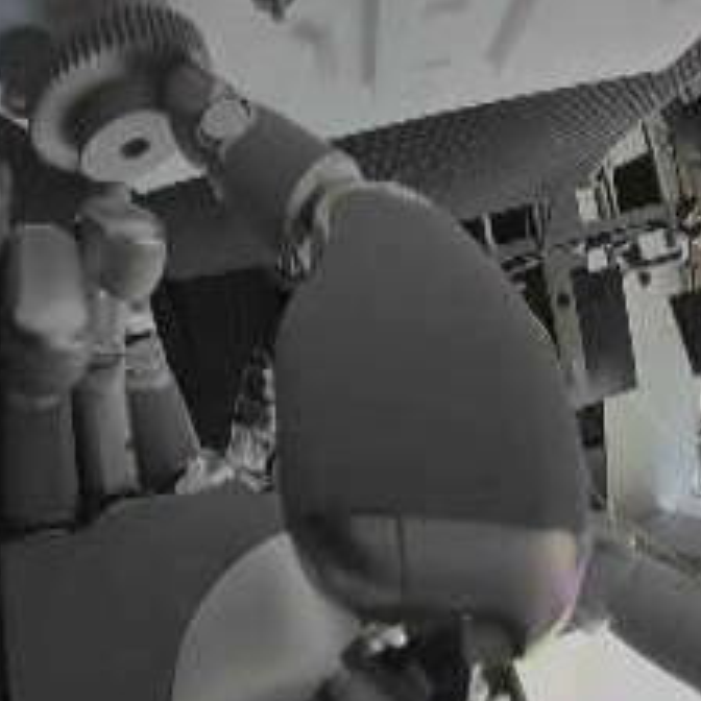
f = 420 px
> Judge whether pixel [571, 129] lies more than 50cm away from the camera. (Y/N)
N
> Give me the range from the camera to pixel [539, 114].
28.6cm
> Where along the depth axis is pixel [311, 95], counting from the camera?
19.0cm
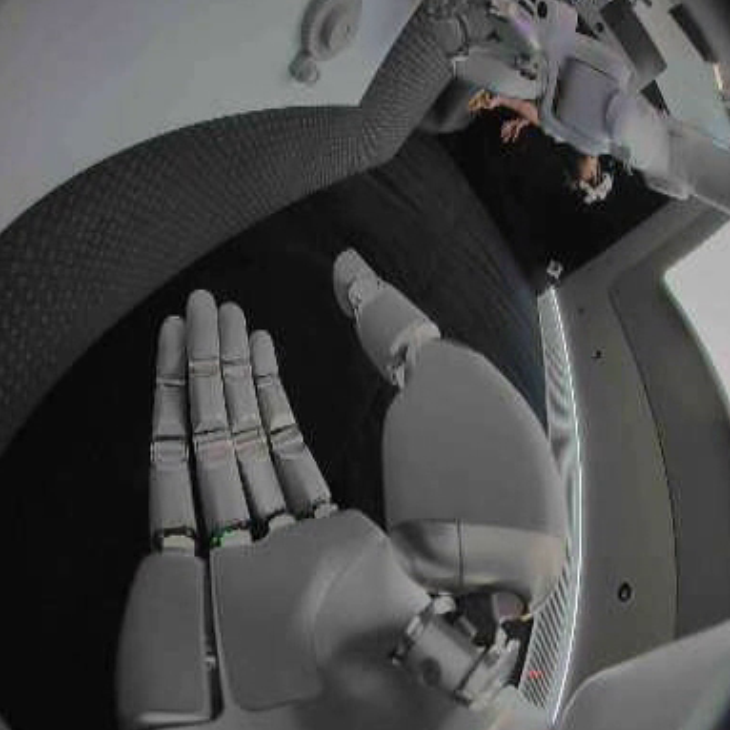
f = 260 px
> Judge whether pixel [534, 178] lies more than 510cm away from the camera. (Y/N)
N
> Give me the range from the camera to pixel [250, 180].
23.7cm
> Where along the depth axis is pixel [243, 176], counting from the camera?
22.1cm
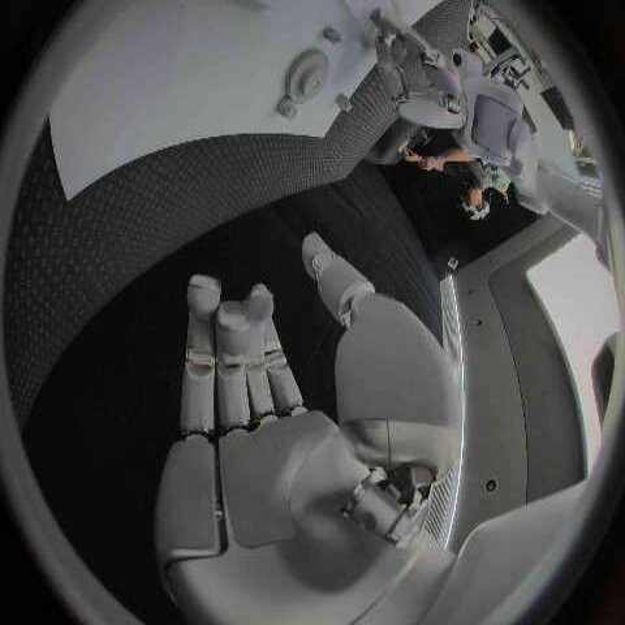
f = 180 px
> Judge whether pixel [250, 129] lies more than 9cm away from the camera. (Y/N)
Y
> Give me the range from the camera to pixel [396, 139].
100.8cm
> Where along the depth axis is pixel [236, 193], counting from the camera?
24.9cm
